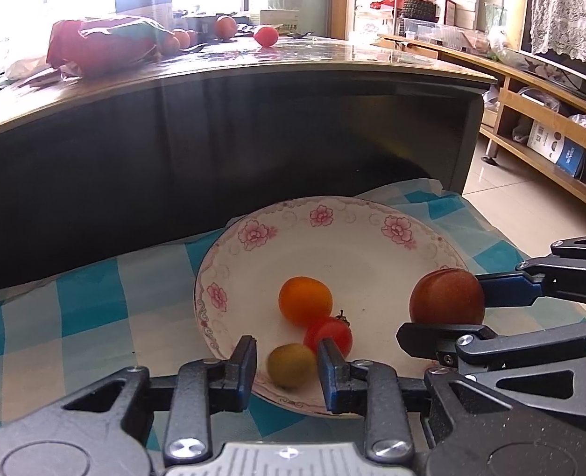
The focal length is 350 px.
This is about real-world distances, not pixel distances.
direct distance the spot at pixel <545, 148>–the spot at pixel <506, 202> - 303 millimetres.
distance from the spot at pixel <137, 208> to the spot at pixel <540, 155> - 1274 millimetres.
the spot at pixel <453, 151> depth (from camera) - 362 millimetres.
range to the spot at pixel <506, 202> - 938 millimetres.
